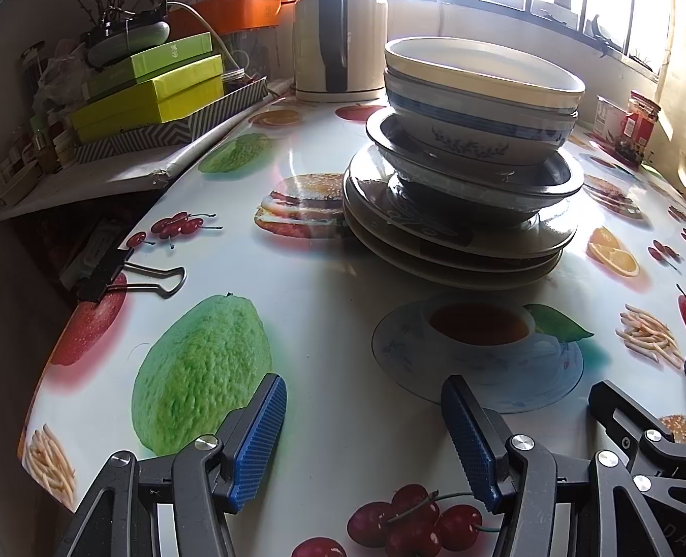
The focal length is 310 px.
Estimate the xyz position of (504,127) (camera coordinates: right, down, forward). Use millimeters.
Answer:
(67, -65, 108)

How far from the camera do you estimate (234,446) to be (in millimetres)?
73

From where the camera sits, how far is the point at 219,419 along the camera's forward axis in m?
0.115

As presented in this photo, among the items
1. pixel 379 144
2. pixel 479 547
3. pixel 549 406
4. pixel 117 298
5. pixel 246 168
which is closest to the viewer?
pixel 479 547

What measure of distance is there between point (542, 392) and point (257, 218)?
199 mm

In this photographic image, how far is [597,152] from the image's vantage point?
1.129ft

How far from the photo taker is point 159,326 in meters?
0.148

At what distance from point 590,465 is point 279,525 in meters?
0.105

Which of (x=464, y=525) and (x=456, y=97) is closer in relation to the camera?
(x=464, y=525)

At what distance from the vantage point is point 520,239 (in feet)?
0.445

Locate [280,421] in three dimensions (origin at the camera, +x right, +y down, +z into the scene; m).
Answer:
(-0.025, 0.054, 0.110)

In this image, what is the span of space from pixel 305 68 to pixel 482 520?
512 mm

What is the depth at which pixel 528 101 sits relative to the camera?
0.096 m

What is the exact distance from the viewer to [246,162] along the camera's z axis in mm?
269

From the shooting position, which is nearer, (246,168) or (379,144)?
(379,144)

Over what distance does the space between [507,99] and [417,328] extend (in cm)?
11.1

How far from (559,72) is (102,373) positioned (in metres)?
0.314

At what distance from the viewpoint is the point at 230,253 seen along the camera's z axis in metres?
0.184

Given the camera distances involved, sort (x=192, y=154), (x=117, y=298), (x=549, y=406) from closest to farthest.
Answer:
1. (x=549, y=406)
2. (x=117, y=298)
3. (x=192, y=154)

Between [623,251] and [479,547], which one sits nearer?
[479,547]

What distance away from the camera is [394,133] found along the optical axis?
0.526 feet

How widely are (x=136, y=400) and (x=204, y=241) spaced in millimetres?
112

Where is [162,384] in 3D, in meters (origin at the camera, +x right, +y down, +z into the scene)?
(-0.087, 0.048, 0.125)
